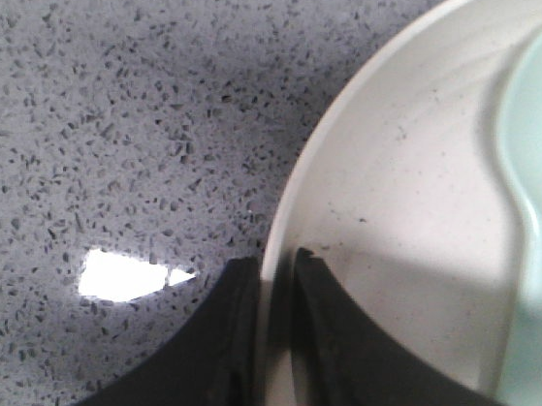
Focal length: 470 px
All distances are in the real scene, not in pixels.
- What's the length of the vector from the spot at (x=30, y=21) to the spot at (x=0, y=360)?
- Close to 9.8 cm.
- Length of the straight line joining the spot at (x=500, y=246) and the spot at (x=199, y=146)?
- Estimated: 9.4 cm.
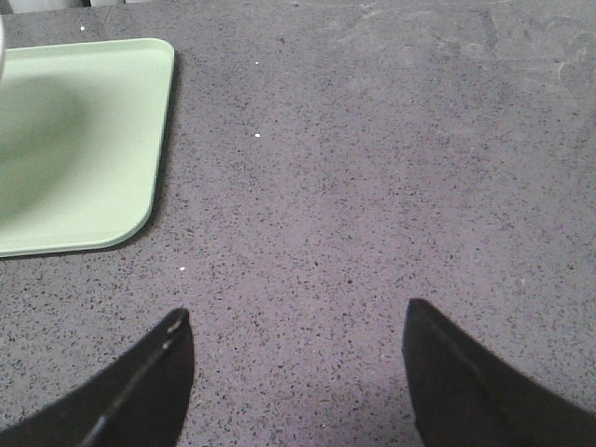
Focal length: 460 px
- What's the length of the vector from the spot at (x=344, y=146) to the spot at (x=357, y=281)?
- Close to 13.2 cm.
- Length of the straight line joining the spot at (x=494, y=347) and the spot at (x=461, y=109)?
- Estimated: 22.2 cm.
